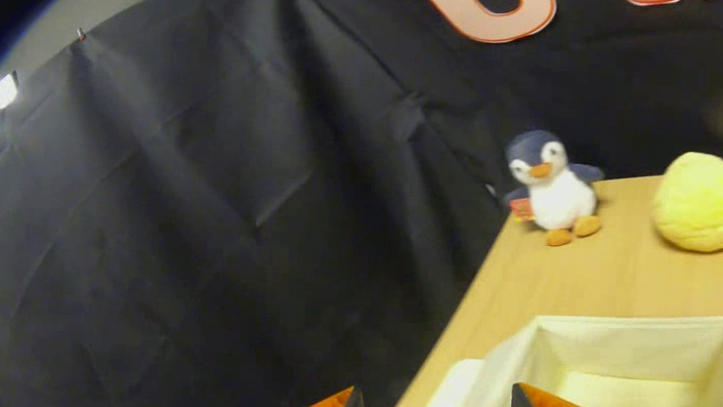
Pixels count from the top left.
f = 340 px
farther from lens, the yellow fuzzy ball at <704, 201> or the point at <298, 165> ... the point at <298, 165>
deeper of the point at <251, 389> and the plush penguin at <553, 185> ... the point at <251, 389>
nearest pick (the point at <400, 172>, the point at <300, 353>) ... the point at <300, 353>
sensor-to-point at <196, 271> distance ... 72 cm
the point at <237, 220> depth from viewpoint ... 79 cm
the point at <474, 190> depth ... 104 cm
